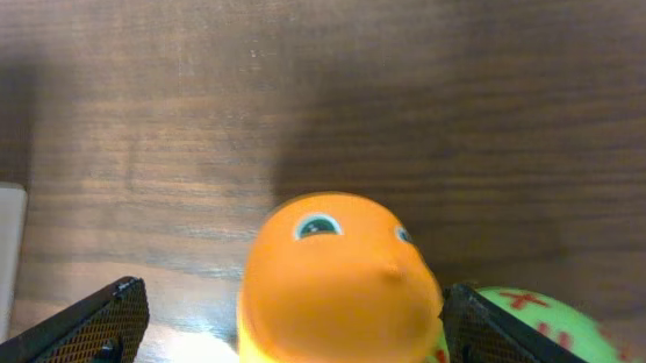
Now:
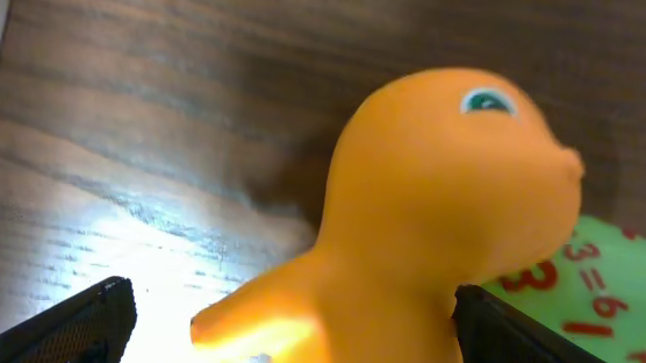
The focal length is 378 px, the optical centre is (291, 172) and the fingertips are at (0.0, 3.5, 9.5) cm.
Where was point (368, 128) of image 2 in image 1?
[252, 261]
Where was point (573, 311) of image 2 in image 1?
out of view
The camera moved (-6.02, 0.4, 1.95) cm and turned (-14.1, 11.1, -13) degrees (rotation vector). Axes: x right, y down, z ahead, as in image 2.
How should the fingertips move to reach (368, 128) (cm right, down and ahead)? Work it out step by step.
In image 1: (252, 261)
Lens distortion: small
Corrected for the turn = (252, 261) rotated by (14.1, -11.1, 13) degrees = (169, 149)
Disparity in x = 169 - 368 = -199 px
Pixels from centre = 169 - 291 = -122 px
Depth = (focal length × move right - pixels from centre × move ahead) / disparity = (378 × (-6.02) - (-122) × 1.95) / (-199) = (-2275.56 - (-237.9)) / (-199) = -2037.66 / (-199) = 10.2 cm
Right of the camera = (x - centre x) × depth / focal length = (368 - 291) × 10.2 / 378 = 2.1 cm
Down from the camera = (y - centre y) × depth / focal length = (128 - 172) × 10.2 / 378 = -1.2 cm
From the fingertips = (right, down, depth) - fingertips = (2.1, -1.2, 10.2) - (0.0, 3.5, 9.5) = (2.1, -4.7, 0.7) cm
Between the fingers? no
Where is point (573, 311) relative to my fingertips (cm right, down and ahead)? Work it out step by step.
In image 1: out of view, so can't triangulate
Depth by eye ≈ 9.9 cm
Right of the camera = (x - centre x) × depth / focal length = (573 - 291) × 9.9 / 378 = 7.4 cm
Down from the camera = (y - centre y) × depth / focal length = (311 - 172) × 9.9 / 378 = 3.6 cm
From the fingertips = (right, down, depth) - fingertips = (7.4, 3.6, 9.9) - (0.0, 3.5, 9.5) = (7.4, 0.1, 0.4) cm
Between the fingers? no
